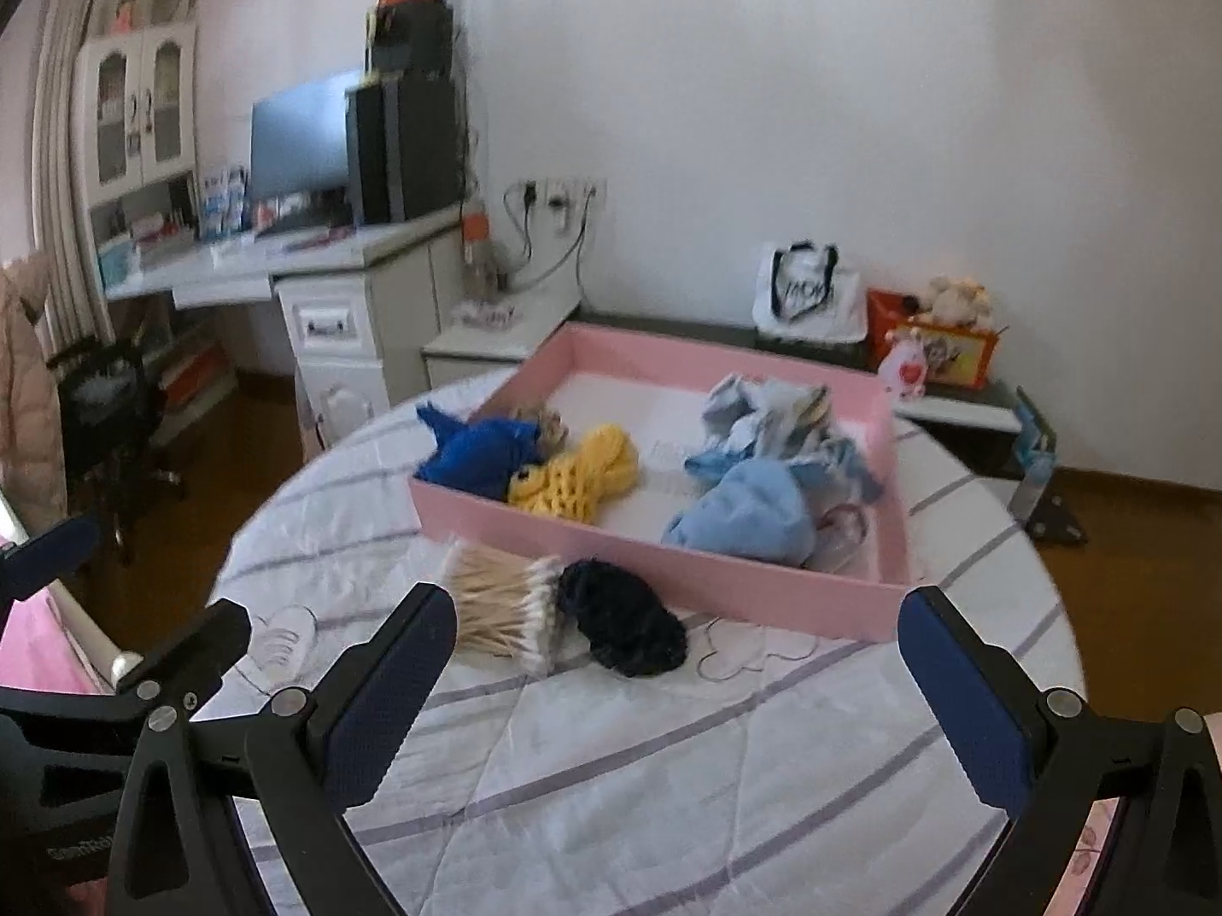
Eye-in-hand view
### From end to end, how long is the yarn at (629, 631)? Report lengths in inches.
2.8

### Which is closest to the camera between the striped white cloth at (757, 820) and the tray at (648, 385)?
striped white cloth

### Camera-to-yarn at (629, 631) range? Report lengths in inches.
9.6

